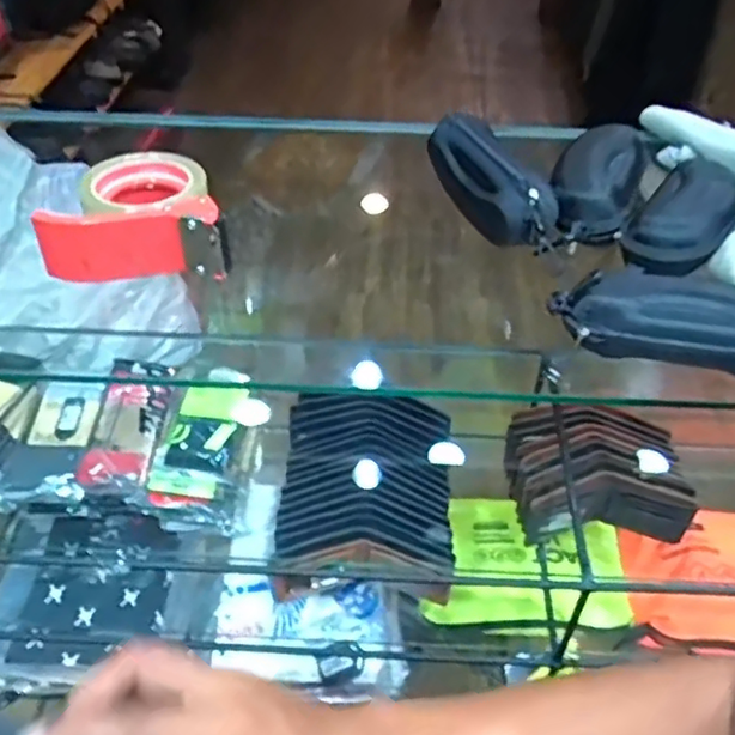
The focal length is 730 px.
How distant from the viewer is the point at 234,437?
0.961 meters

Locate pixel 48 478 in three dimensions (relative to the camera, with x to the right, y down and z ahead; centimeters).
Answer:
(-40.2, 14.0, 92.7)

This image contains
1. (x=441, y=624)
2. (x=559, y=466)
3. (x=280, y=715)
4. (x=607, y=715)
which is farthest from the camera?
(x=441, y=624)

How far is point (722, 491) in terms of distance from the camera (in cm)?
122.9

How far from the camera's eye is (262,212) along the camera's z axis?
8.714 feet

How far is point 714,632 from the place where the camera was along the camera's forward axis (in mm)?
1008

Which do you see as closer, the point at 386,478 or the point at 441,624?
the point at 386,478

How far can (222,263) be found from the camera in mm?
587

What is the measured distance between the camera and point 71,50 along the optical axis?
94.60 inches

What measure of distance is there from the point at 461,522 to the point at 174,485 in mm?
443

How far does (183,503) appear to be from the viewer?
3.016 feet

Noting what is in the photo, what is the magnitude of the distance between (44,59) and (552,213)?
2.172 m

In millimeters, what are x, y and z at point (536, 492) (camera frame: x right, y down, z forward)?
(210, 155, 912)

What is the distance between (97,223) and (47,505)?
0.512 meters

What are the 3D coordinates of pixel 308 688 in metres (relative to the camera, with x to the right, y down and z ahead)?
(-0.076, 0.412, 0.941)

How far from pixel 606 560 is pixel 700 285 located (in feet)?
2.102

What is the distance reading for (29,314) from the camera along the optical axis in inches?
72.42

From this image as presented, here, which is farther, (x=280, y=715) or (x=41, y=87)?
(x=41, y=87)

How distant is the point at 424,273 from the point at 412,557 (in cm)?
160.1

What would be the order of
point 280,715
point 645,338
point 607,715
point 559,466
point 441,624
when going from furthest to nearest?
point 441,624 → point 559,466 → point 645,338 → point 607,715 → point 280,715

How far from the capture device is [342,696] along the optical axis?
0.938m

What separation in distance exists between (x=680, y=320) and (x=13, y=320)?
1725 mm

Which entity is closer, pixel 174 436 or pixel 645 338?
pixel 645 338
